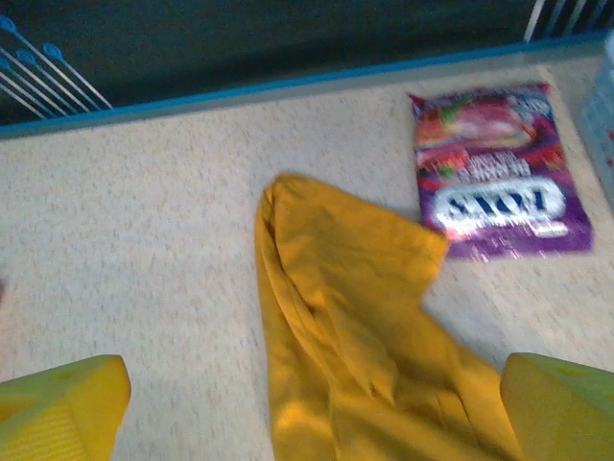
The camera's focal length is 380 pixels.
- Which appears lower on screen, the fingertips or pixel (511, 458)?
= pixel (511, 458)
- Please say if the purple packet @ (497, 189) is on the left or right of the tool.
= right
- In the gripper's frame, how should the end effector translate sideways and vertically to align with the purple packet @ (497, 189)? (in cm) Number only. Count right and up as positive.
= [15.1, -2.9]
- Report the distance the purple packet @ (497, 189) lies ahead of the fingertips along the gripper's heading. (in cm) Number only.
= 22.0
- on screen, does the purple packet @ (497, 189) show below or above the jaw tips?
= above
